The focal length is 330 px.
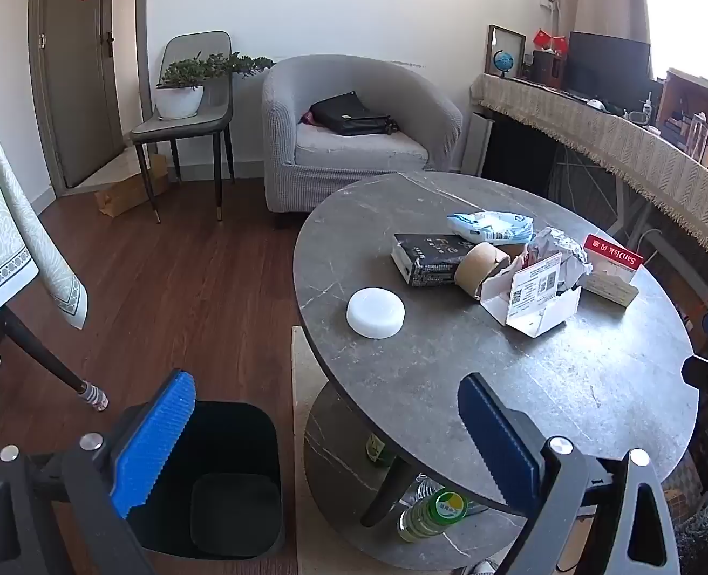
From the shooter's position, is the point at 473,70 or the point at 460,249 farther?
the point at 473,70

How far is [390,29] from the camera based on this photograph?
126.3 cm

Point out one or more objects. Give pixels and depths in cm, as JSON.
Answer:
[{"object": "black plastic bin", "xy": [224, 484], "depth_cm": 54.4}]

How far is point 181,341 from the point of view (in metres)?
0.82

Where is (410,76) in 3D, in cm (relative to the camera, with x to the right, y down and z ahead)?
(26.3, -90.1, 120.5)

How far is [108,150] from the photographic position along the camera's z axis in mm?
1906

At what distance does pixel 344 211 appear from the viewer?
0.35m

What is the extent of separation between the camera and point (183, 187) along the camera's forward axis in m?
1.56

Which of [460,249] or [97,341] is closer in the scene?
[460,249]

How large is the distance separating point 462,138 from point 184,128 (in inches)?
56.46

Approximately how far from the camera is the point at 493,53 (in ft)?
4.38

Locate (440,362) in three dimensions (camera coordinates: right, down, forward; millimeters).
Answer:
(57, 49, 209)

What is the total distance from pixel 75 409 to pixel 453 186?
3.206ft

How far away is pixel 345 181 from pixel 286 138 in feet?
0.84

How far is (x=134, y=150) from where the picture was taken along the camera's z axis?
2126mm

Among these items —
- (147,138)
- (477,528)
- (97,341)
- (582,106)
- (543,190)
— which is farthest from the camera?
(543,190)

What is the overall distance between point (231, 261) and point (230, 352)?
409 millimetres

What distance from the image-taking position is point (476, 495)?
141 millimetres
